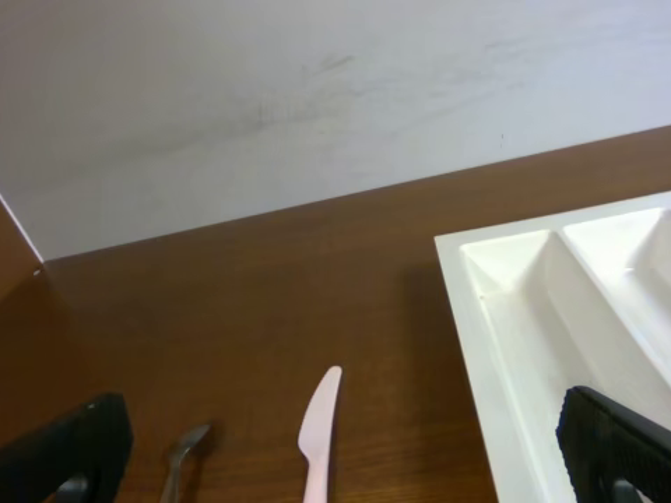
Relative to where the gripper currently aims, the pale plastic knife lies 0.02 m to the left and 0.16 m down.
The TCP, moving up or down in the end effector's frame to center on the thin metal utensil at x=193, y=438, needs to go 0.18 m down.
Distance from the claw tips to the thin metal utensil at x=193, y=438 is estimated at 0.26 m.
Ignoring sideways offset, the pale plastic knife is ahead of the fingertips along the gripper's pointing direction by 0.14 m.
